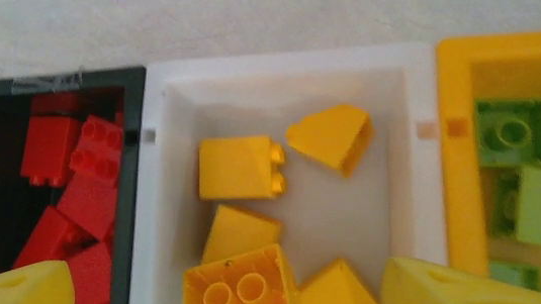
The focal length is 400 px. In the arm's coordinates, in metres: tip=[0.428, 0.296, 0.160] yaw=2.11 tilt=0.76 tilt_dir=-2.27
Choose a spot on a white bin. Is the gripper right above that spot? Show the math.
White bin: pixel (284, 62)
Going straight down, the gripper lands at: (282, 258)
Offset right in the picture ≈ 0.009 m
Offset up in the picture ≈ 0.080 m
Picture right, in the arm's axes = (cos(yaw), sin(yaw)) = (cos(2.11), sin(2.11)) = (-0.513, 0.858)
Picture up, in the arm's axes = (-sin(yaw), cos(yaw)) = (-0.858, -0.513)
Move = offset right × picture right + offset up × picture up = 0.009 × (-0.513, 0.858) + 0.080 × (-0.858, -0.513) = (-0.073, -0.033) m
Target = tip + move = (0.428, 0.296) + (-0.073, -0.033) = (0.355, 0.263) m
Distance to move = √((-0.073)² + (-0.033)²) = 0.080 m
Lined up (within 0.02 m)? 0.080 ≥ 0.02, so no
